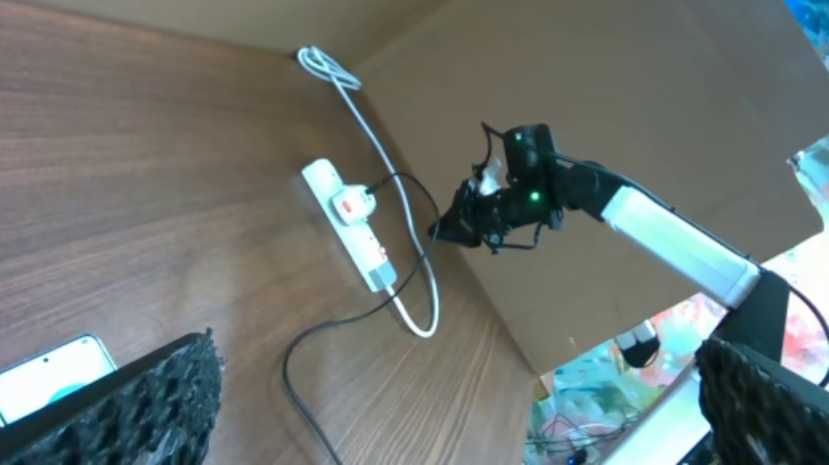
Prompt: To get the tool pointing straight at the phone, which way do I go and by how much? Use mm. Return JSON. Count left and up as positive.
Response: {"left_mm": 263, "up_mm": -173}

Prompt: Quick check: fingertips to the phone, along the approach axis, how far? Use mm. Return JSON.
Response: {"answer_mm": 150}

